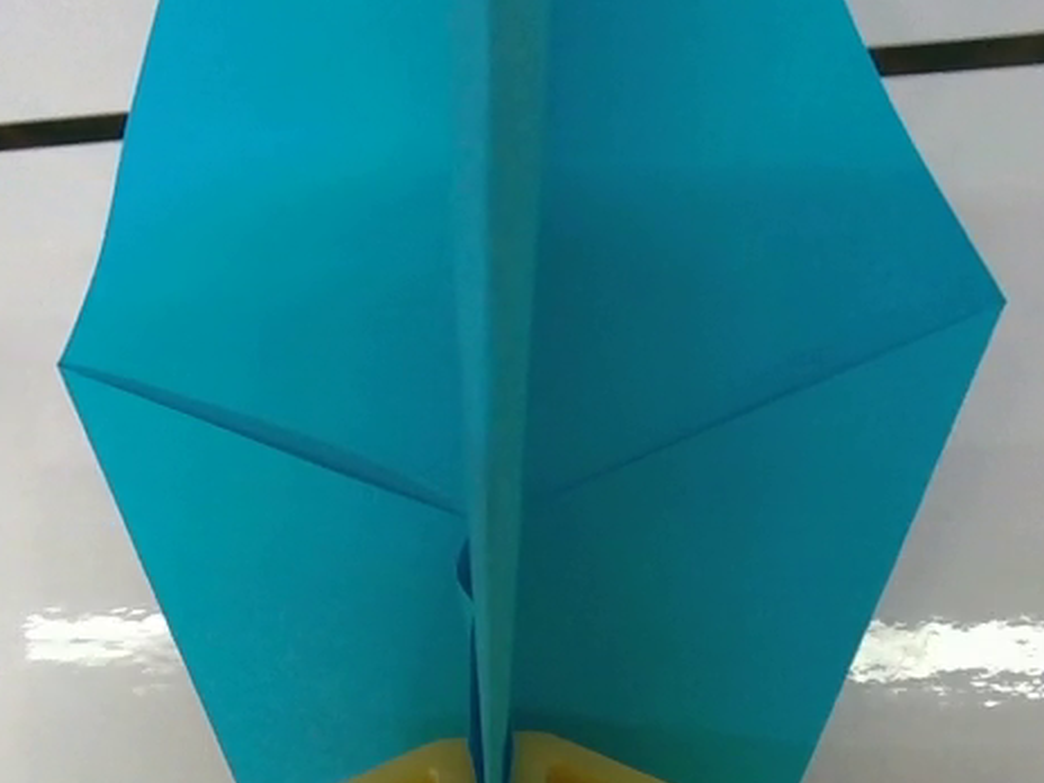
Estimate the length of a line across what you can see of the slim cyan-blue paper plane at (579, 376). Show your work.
Real size ≈ 10.0 cm
Edge pixels: (66, 376), (970, 376)
Size in the image = 970 − 66 = 904 px
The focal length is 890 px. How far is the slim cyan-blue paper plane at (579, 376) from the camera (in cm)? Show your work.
Distance from the camera = focal length × real size ÷ size in the image = 890 × 10.0 ÷ 904 = 9.8 cm
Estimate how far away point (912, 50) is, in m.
0.10
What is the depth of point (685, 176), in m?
0.10
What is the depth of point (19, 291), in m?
0.12
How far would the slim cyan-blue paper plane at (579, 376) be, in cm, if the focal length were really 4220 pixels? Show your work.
Distance from the camera = focal length × real size ÷ size in the image = 4220 × 10.0 ÷ 904 = 46.7 cm
